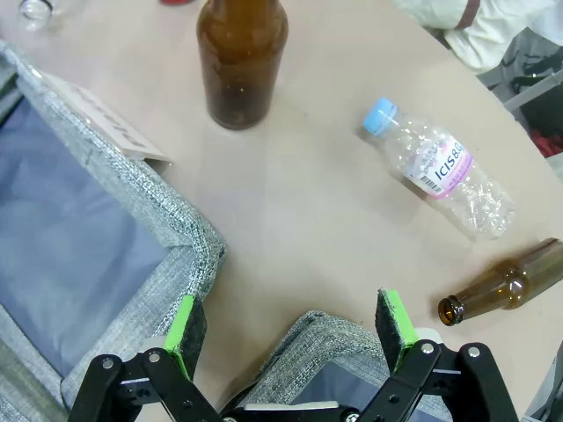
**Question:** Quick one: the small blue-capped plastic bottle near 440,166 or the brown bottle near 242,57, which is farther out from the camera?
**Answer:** The small blue-capped plastic bottle sits farther back.

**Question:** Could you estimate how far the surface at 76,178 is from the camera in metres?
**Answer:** About 0.233 meters.

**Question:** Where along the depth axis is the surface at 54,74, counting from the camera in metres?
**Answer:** Close to 0.248 meters.

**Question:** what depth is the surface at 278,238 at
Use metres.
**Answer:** Approximately 0.262 meters.

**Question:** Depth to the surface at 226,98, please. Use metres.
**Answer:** 0.213 meters or so.

